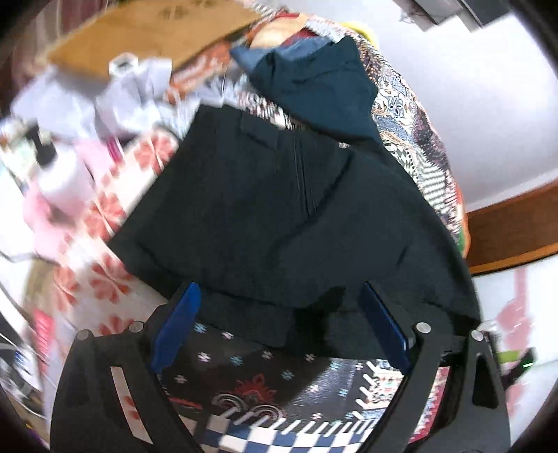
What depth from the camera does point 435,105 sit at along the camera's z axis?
112.5cm

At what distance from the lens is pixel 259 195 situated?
16.8cm

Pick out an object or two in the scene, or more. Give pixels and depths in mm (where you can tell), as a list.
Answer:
- black pants (279, 216): 157 mm
- dark teal garment (321, 91): 336 mm
- wooden board (140, 38)

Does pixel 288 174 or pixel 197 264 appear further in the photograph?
pixel 288 174

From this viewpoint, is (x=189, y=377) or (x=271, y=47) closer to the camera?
(x=189, y=377)

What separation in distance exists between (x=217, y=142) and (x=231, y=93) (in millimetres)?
155

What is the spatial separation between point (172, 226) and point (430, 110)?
73.35 inches

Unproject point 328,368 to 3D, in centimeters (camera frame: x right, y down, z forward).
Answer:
(3.2, 9.5, 11.5)

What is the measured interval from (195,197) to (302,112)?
0.238 metres

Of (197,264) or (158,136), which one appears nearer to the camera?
(197,264)

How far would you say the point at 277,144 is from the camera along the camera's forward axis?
206 millimetres

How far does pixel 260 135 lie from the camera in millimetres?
205

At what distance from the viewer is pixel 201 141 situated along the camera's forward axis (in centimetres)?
18.0

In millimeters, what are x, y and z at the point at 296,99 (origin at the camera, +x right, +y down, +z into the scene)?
(25, -202, 303)

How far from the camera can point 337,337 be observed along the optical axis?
11.9 cm

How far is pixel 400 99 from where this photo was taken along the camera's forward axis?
0.557m

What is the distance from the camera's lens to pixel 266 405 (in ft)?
0.307

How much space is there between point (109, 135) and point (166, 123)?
0.133m
